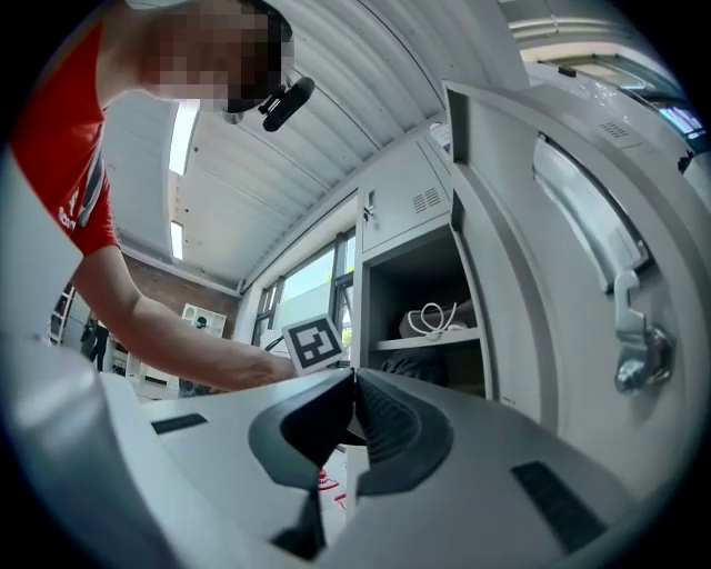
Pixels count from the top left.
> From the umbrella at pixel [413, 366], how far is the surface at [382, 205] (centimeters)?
Measured point to point, the umbrella at pixel [413, 366] and the surface at [382, 205] are 45.4 cm apart.
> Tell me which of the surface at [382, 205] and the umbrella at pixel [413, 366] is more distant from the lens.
Between the surface at [382, 205] and the umbrella at pixel [413, 366], the more distant from the lens is the surface at [382, 205].
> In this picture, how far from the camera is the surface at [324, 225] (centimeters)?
The surface at [324, 225] sits 194.1 cm from the camera.
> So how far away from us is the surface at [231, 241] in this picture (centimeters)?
Looking through the camera, the surface at [231, 241] is about 257.9 cm away.
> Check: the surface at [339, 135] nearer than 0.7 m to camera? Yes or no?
No.
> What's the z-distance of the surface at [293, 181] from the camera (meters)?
In this image, the depth of the surface at [293, 181] is roughly 1.721 m.
